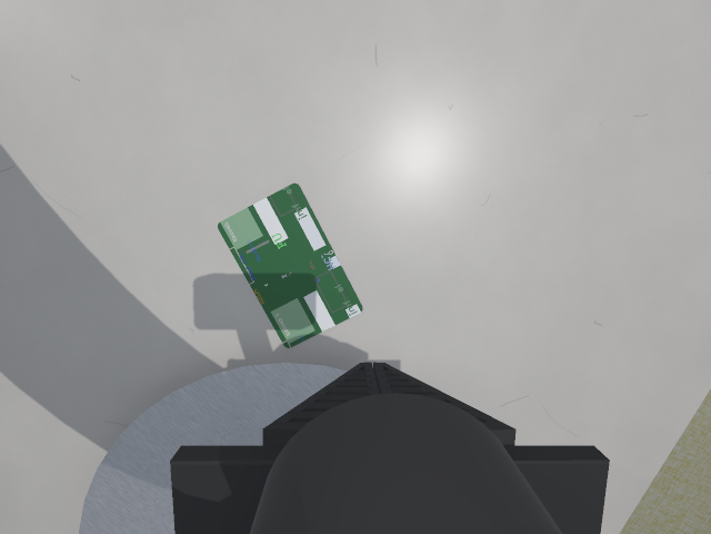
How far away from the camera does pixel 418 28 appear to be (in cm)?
19.2

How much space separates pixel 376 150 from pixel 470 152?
5.4cm

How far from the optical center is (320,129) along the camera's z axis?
0.652 ft

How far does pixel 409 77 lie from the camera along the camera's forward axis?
195 millimetres

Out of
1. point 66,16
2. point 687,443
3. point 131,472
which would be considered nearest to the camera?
point 66,16

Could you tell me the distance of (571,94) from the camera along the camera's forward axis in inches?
7.78

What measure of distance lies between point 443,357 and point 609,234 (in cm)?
12.3

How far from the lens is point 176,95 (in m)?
0.20

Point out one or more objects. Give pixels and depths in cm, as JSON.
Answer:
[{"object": "card", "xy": [290, 266], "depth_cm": 20.8}]

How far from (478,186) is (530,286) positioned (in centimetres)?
6.9

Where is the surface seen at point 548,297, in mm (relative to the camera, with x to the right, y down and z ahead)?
(117, 19, 214)

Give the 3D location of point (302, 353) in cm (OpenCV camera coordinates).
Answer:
(-3.3, 5.3, 21.7)

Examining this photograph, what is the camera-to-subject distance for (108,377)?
218mm

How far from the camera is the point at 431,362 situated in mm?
219

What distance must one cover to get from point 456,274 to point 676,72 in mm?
165

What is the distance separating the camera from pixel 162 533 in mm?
226

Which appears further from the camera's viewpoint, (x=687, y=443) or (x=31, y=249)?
(x=687, y=443)
